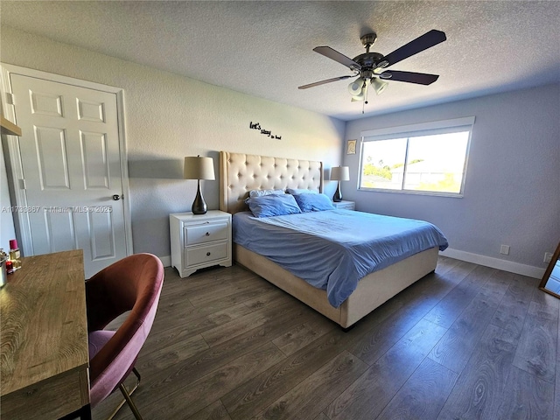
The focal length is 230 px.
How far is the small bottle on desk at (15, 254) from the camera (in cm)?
108.0
